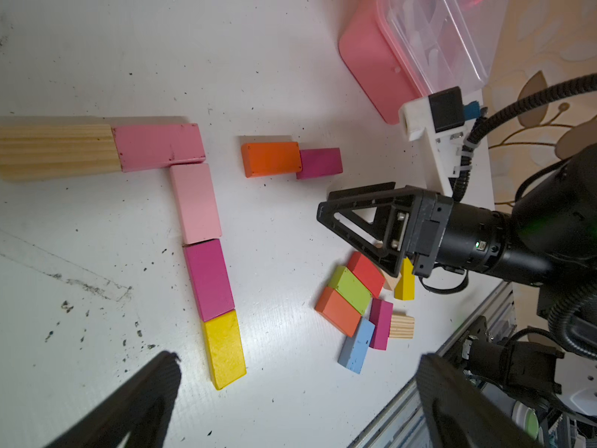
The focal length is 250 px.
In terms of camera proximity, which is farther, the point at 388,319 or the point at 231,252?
the point at 388,319

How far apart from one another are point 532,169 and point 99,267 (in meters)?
0.827

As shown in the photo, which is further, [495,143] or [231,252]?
[495,143]

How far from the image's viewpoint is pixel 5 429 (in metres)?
0.155

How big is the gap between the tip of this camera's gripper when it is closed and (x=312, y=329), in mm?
203

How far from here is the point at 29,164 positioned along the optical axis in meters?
0.154

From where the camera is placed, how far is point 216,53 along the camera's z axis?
23.4cm

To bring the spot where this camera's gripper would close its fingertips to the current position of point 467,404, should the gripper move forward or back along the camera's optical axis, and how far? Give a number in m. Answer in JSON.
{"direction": "back", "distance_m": 0.027}

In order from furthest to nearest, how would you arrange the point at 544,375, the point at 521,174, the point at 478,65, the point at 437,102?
the point at 521,174
the point at 544,375
the point at 478,65
the point at 437,102

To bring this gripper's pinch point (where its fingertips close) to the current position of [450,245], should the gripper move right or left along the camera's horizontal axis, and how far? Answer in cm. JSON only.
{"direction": "right", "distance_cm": 12.8}

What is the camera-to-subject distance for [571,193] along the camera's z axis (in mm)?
165

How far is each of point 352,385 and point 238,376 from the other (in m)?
0.170

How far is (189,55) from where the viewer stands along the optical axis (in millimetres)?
221

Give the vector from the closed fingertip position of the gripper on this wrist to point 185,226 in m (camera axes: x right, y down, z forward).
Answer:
(-0.092, -0.049, 0.107)

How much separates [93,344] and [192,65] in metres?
0.223

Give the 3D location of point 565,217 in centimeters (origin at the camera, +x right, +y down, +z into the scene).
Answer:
(18.4, -0.4, 17.0)

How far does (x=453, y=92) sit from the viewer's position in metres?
0.207

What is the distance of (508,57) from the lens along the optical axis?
580 millimetres

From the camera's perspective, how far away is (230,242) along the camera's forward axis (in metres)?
0.238

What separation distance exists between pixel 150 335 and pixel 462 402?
21.2 centimetres

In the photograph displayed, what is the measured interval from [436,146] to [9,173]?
0.294 meters

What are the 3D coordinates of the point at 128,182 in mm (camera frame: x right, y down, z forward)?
(-132, -30, 194)

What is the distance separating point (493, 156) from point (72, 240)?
2.726 ft

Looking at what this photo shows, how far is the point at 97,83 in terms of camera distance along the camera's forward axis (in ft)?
0.605

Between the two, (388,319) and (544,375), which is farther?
(544,375)

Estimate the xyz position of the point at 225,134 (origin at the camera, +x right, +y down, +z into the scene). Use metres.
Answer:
(-0.069, -0.080, 0.238)

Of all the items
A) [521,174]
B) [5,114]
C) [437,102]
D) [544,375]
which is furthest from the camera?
[521,174]
